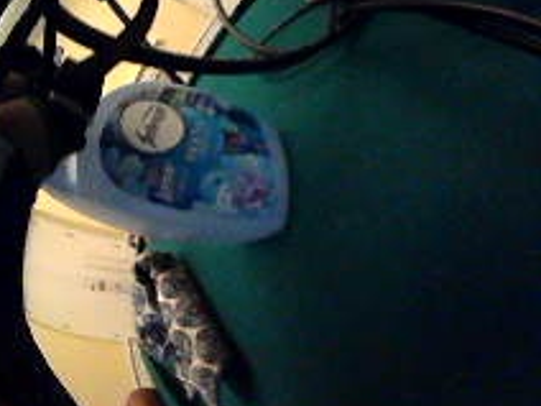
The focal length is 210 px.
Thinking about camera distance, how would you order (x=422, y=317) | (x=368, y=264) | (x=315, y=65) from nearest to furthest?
(x=422, y=317)
(x=368, y=264)
(x=315, y=65)

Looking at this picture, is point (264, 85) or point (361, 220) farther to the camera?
point (264, 85)

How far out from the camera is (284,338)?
0.114m

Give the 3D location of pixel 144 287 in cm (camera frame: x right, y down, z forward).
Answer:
(-14.6, 10.2, 20.5)

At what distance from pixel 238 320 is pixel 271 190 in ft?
0.372

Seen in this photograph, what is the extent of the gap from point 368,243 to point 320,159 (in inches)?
2.33

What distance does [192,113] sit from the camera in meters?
0.102

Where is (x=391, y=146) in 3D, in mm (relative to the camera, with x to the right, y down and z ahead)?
(57, -25, 85)

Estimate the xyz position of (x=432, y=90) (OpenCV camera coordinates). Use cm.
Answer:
(7.6, -5.0, 6.8)

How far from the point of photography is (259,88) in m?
0.217

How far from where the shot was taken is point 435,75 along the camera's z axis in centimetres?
6.6

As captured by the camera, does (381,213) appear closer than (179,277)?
Yes

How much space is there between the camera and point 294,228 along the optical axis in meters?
0.127

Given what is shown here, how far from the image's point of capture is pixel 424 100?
71 millimetres

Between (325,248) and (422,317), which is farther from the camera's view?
(325,248)

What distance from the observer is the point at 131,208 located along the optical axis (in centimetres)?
7.6

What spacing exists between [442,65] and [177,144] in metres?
0.137

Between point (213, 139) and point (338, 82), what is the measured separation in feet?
0.296

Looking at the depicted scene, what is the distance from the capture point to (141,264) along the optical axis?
9.09 inches

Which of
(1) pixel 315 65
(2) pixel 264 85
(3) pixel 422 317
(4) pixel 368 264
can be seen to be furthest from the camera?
(2) pixel 264 85

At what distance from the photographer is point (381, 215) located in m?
0.084

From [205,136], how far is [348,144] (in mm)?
77

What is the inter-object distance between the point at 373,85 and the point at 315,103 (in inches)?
1.86
